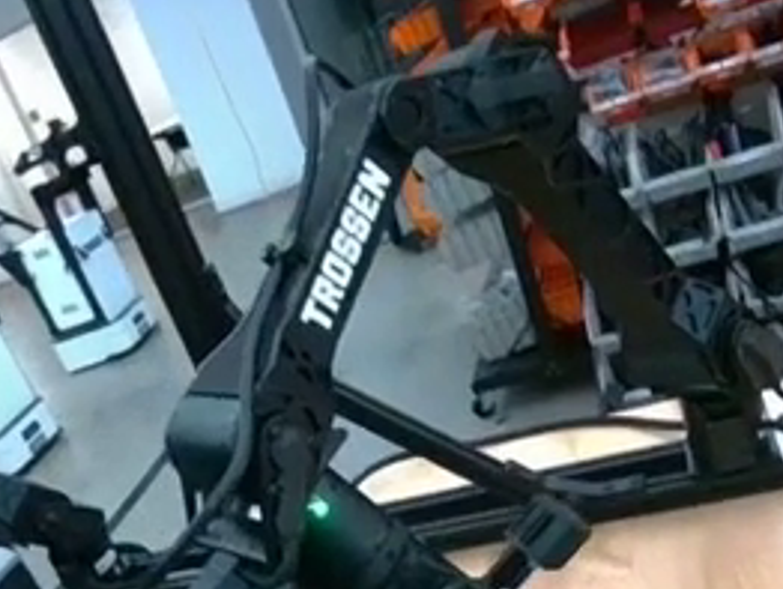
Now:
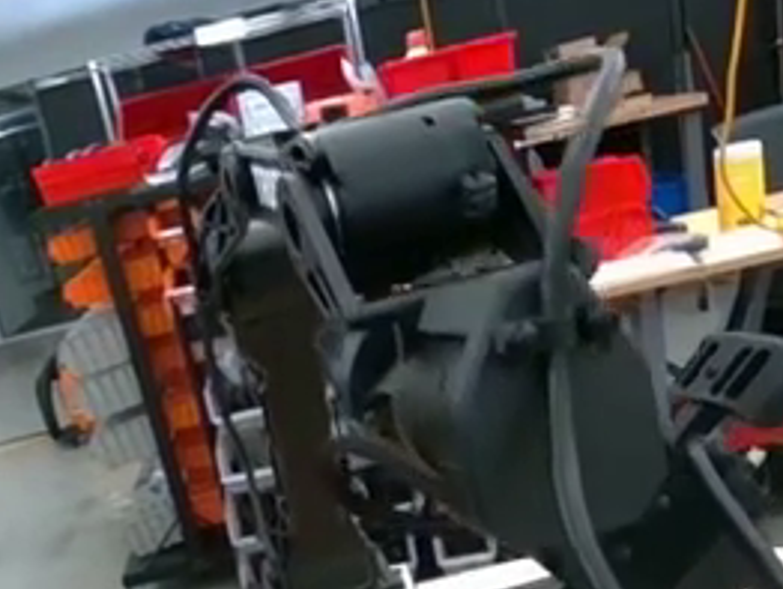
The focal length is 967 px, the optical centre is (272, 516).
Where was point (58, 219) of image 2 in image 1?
[400, 2]
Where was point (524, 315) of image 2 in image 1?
moved
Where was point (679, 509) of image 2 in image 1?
moved
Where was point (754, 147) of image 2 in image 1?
out of view
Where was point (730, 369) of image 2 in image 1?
moved
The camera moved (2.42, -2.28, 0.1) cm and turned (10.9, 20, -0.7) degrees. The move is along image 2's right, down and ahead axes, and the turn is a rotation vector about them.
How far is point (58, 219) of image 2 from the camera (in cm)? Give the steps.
In image 1: (400, 2)
Lens distortion: small
Corrected for the turn = (400, 2) rotated by (-10.9, -20, 0.7) degrees = (65, 214)
Parallax in x = 65 - 58 = 7 px, too small to triangulate
Estimated depth ≈ 284.0 cm
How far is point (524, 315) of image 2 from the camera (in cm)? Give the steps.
In image 1: it moved, so can't triangulate
Estimated depth ≈ 25.8 cm
